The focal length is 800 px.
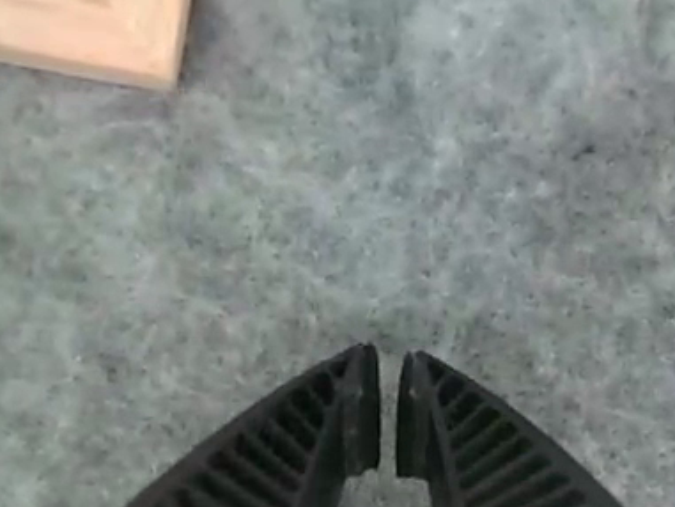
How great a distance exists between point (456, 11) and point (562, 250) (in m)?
0.046

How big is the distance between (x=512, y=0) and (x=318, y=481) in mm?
89

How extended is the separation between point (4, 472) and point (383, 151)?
7.8 centimetres

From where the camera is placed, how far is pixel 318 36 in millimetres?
136

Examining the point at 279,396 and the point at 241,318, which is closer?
the point at 279,396

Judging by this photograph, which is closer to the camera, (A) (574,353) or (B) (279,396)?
(B) (279,396)

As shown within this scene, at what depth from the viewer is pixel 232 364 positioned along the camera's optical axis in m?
0.134

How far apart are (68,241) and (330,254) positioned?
0.135 feet

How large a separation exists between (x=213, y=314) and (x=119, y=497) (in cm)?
3.2

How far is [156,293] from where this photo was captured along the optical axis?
0.132 m

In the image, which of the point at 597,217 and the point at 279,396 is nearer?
the point at 279,396

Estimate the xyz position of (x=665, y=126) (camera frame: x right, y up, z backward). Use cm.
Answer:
(6.1, 2.4, -14.5)

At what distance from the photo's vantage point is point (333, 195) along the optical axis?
136 millimetres

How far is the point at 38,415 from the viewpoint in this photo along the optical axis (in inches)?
5.12

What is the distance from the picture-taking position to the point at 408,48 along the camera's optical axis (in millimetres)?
138

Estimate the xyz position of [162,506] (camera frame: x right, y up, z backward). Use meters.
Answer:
(-0.020, -0.028, -0.094)

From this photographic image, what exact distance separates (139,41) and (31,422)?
2.40 inches

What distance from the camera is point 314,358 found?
5.34 inches

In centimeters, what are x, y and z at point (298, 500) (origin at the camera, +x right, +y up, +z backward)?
(-0.5, -2.9, -9.7)

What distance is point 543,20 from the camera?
0.141m

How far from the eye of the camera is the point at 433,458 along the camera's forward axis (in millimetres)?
110
